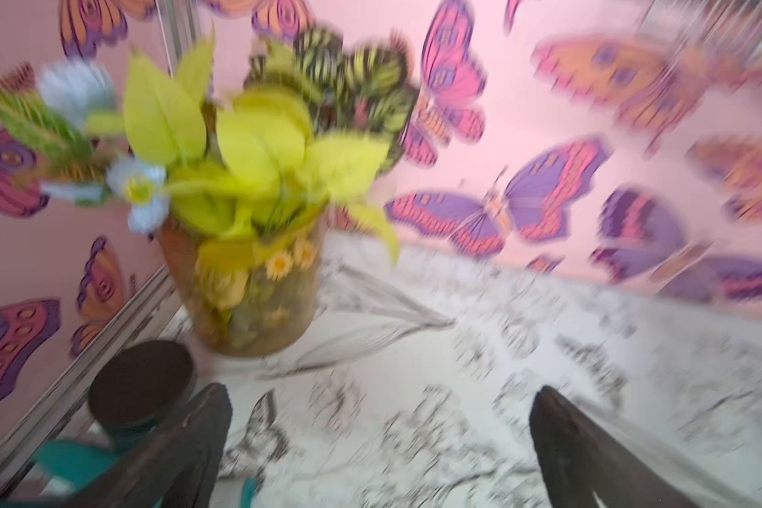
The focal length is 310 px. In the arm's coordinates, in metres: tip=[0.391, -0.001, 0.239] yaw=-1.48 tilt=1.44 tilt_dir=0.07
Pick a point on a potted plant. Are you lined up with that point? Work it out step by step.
Potted plant: pixel (241, 186)
Spot straight below the gripper: below the picture
Error right in the picture ≈ -0.095 m
Error up in the picture ≈ 0.141 m
Picture right, in the arm's axes = (cos(yaw), sin(yaw)) = (cos(-1.48), sin(-1.48)) = (0.091, -0.996)
Picture up, in the arm's axes = (-sin(yaw), cos(yaw)) = (0.996, 0.091)
Move = error right · picture right + error up · picture up = -0.095 · (0.091, -0.996) + 0.141 · (0.996, 0.091) = (0.132, 0.107) m
New position = tip + move = (0.391, -0.001) + (0.132, 0.107) = (0.523, 0.106) m
Distance to move = √(0.132² + 0.107²) = 0.170 m
Lined up (within 0.02 m)? 0.170 ≥ 0.02, so no
